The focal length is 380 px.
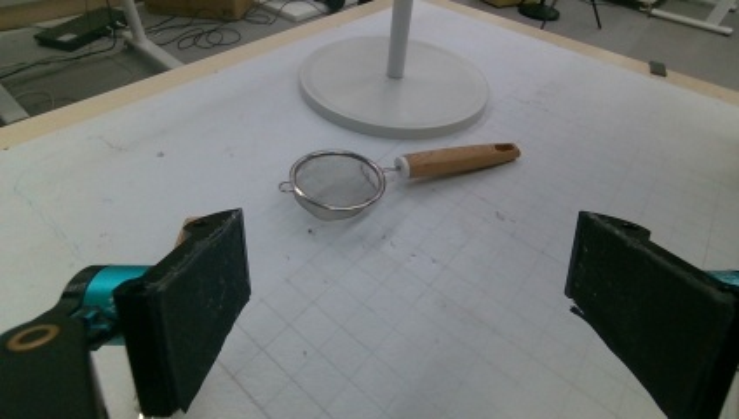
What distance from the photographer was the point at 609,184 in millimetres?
334

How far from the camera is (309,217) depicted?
0.281 m

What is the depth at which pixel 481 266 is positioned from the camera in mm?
261

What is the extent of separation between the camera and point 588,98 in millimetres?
439

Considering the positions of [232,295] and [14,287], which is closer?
[232,295]

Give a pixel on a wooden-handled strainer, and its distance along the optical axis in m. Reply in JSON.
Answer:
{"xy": [337, 184], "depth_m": 0.304}

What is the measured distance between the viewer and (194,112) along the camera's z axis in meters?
0.364

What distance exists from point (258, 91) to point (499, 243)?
285 mm

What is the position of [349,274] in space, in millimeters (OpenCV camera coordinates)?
(-13, 43, 248)

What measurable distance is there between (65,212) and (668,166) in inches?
20.20

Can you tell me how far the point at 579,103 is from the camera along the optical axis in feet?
1.409

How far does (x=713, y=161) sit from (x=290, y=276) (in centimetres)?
42.1

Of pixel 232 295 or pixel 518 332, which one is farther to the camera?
pixel 518 332

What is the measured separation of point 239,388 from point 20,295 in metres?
0.148

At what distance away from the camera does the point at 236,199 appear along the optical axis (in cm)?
28.8

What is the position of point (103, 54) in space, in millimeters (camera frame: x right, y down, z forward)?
(-1214, -703, 1711)

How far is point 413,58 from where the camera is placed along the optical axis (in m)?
0.451

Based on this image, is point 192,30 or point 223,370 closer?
point 223,370
